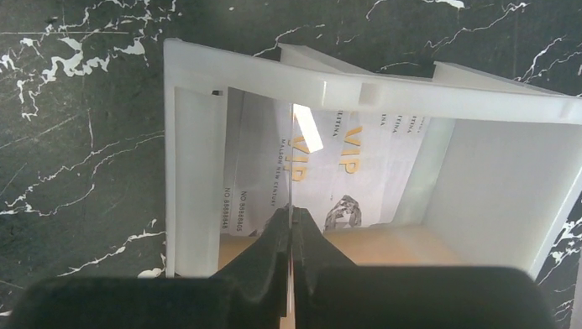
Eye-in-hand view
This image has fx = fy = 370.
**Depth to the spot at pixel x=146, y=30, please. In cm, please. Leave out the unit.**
15.2

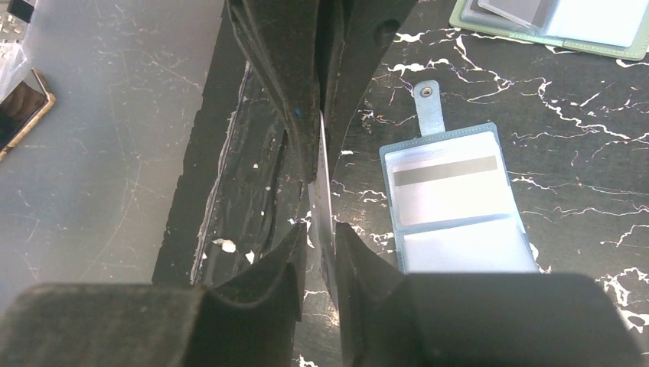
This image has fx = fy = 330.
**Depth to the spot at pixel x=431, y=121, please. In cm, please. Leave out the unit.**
30.6

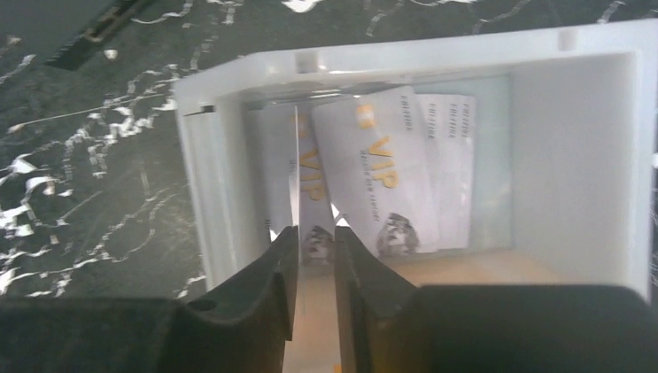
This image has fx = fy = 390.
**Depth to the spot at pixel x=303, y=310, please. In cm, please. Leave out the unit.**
18.1

